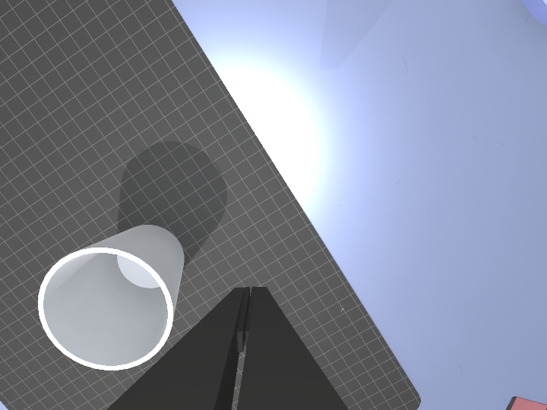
In this photo, does the cup at (114, 298) lie less than 18 cm from the point the shot was taken from? Yes or no?
Answer: no
From the camera, how far is the spot at (134, 298) (cm)? Just the number.
Answer: 30.8
Tell me the distance from the viewpoint to the spot at (408, 330). (in cm) Just the number.
Answer: 34.0
What's the depth to the spot at (112, 18) (cm)? Just the number.
Answer: 28.2
I want to know how far the spot at (176, 187) is from the camera. (in cm) Just the number.
Answer: 30.9
What's the range from the camera to the spot at (311, 306) (cm)? Just the number.
Answer: 33.3
So how far away from us is the spot at (201, 93) in this picture (cm)? Just the number.
Answer: 29.4
